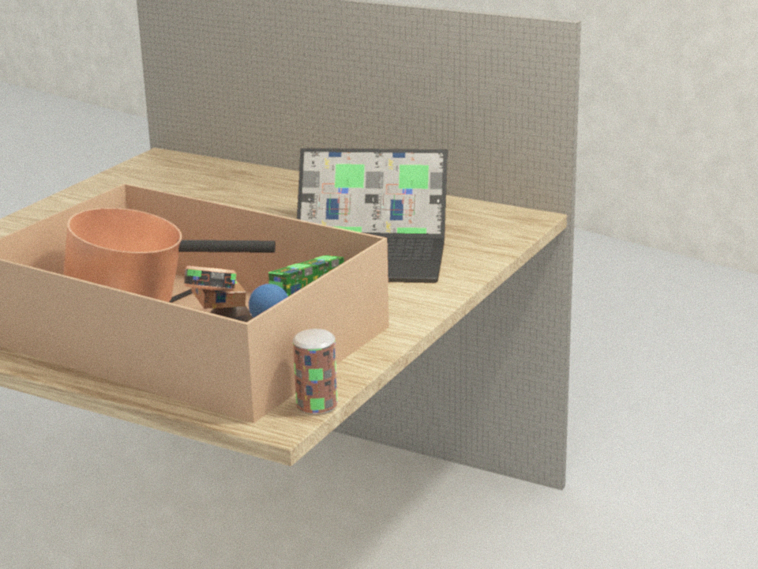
1. How far away does the laptop at (x=381, y=201) sit from the point where this was shot? (Unit: m) Tell me briefly.
2.87 m, roughly.
2. If you measured from the camera, would the can at (x=315, y=371) or point (x=43, y=237) be closer? Tell me briefly.
Should be the can at (x=315, y=371).
3. Estimate the real-world distance between point (x=690, y=335) and the can at (x=315, y=371). (Unit: m) Tell me briefly.
~2.07 m
4. Is it the case that point (x=24, y=326) lies farther from the camera than point (x=373, y=214)? Return a boolean.
False
5. In this picture, how far from the camera is the pot at (x=136, y=238)? (Unit: m) Answer in a sentence.
The depth is 2.58 m.
